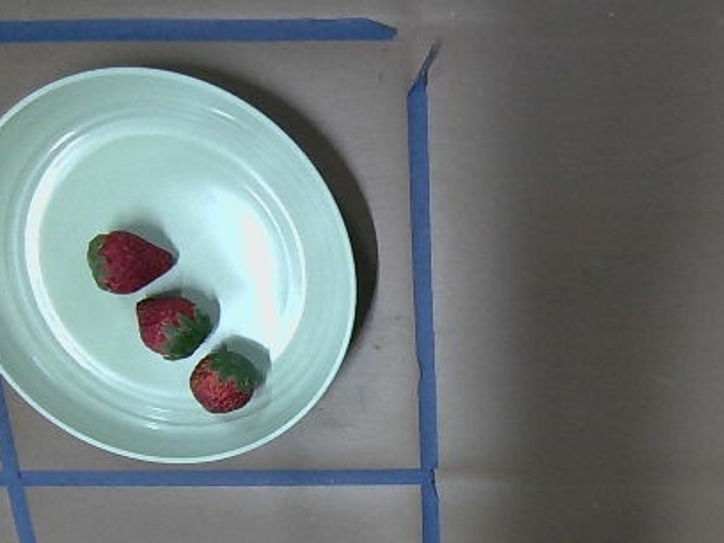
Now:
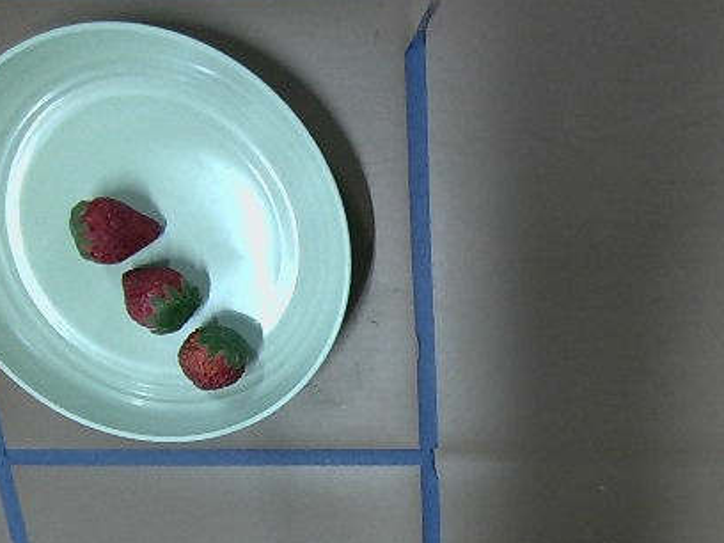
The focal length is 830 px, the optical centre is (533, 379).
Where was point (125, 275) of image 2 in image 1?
[139, 304]
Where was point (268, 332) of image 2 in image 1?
[276, 358]
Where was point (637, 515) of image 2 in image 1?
[630, 532]
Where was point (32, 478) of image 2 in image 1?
[45, 498]
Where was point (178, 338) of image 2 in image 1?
[189, 363]
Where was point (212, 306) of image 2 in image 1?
[222, 332]
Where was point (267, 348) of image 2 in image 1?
[274, 373]
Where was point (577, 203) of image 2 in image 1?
[570, 234]
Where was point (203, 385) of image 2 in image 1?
[213, 409]
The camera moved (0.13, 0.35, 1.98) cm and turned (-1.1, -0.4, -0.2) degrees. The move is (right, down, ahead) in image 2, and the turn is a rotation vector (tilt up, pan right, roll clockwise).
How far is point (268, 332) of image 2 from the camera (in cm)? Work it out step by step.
In image 1: (276, 358)
Lens distortion: small
Without the rotation = (276, 358) rotated by (1.1, 0.4, 0.2) degrees = (282, 341)
Disparity in x = 282 − 268 = 14 px
Pixels from centre = 282 − 533 = -251 px
Depth = (focal length × move right − pixels from centre × move ahead) ÷ disparity = (830 × 0.13 − (-251) × 1.98) ÷ 14 = (107.9 − (-496.98)) ÷ 14 = 604.88 ÷ 14 = 43.2 cm
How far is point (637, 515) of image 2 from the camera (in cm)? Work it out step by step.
In image 1: (630, 532)
Lens distortion: small
Without the rotation = (630, 532) rotated by (1.1, 0.4, 0.2) degrees = (635, 516)
Disparity in x = 635 − 637 = -2 px, too small to triangulate
Depth ≈ 46.9 cm
